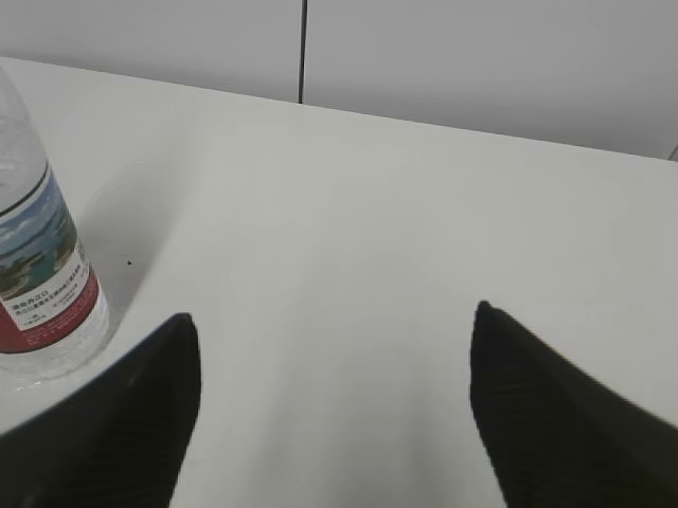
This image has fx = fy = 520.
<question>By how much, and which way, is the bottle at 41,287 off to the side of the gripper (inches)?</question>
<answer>Left by 4.9 inches.</answer>
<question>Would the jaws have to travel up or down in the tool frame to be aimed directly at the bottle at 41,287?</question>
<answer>Down.</answer>
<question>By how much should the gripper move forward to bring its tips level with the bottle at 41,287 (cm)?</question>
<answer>10.0 centimeters.</answer>
